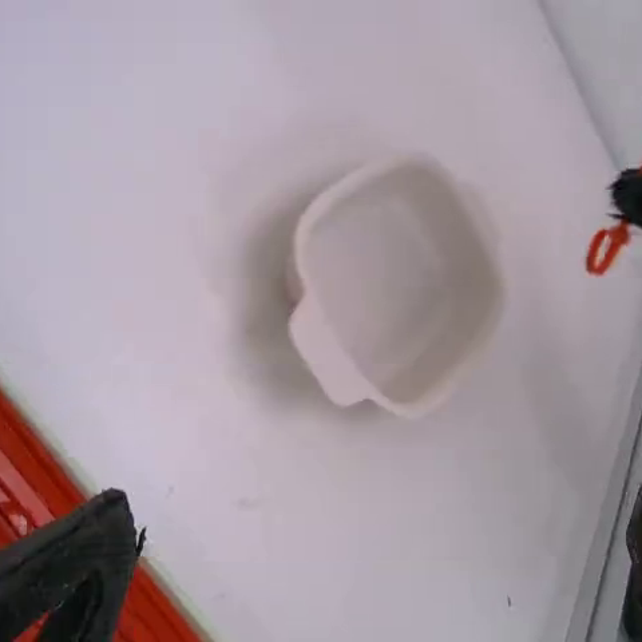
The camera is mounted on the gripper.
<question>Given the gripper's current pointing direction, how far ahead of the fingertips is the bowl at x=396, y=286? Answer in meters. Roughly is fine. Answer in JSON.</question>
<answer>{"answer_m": 0.29}</answer>
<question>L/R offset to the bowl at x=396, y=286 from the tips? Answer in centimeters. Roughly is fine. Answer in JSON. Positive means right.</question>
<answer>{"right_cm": 1}</answer>
